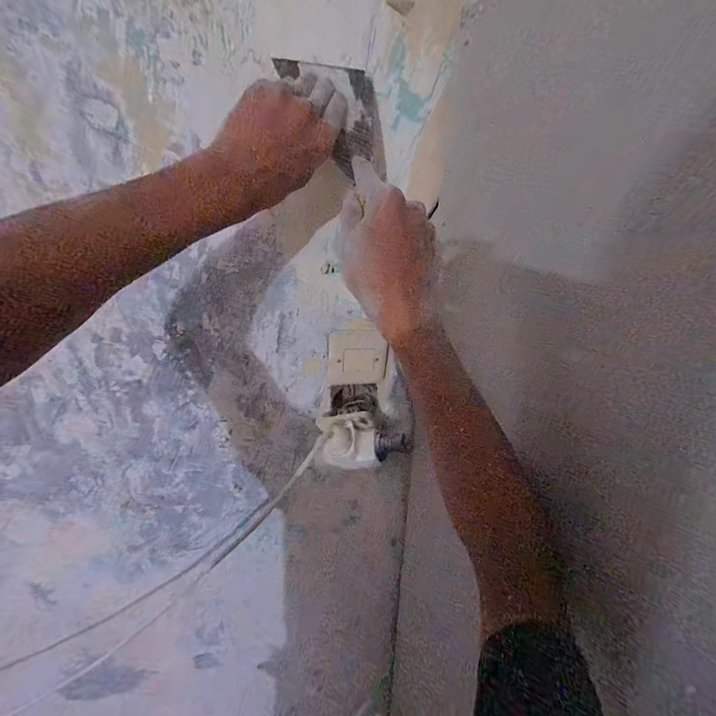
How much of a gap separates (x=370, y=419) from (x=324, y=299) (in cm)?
17.2

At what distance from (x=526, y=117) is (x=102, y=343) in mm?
504

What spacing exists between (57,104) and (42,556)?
2.002ft

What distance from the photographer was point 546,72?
0.294 metres

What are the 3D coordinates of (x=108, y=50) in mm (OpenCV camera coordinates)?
(-212, -261, 284)

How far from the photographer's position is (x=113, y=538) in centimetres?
52.5

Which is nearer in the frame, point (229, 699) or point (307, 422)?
point (307, 422)

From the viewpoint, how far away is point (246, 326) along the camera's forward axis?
0.417m

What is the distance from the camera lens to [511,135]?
12.88 inches

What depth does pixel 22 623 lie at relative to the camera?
1.798ft

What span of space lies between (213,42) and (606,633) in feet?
1.777

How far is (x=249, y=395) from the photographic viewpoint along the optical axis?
1.513ft

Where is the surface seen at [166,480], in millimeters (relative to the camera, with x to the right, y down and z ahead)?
(-282, 181, 493)

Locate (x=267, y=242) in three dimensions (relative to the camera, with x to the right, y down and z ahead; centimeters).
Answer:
(-10.3, -13.1, 37.8)

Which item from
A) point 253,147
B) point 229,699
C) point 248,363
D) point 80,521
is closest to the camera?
point 253,147

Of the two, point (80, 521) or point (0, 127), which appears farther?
point (80, 521)

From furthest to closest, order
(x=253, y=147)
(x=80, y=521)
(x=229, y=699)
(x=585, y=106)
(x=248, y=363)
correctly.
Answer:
(x=229, y=699), (x=80, y=521), (x=248, y=363), (x=585, y=106), (x=253, y=147)

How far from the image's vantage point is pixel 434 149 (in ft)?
1.184

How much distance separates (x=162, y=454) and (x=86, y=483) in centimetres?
11.1

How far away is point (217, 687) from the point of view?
0.734 meters

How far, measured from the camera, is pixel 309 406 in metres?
0.491

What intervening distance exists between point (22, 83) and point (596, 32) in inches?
18.71

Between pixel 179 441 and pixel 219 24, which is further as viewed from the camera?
pixel 179 441
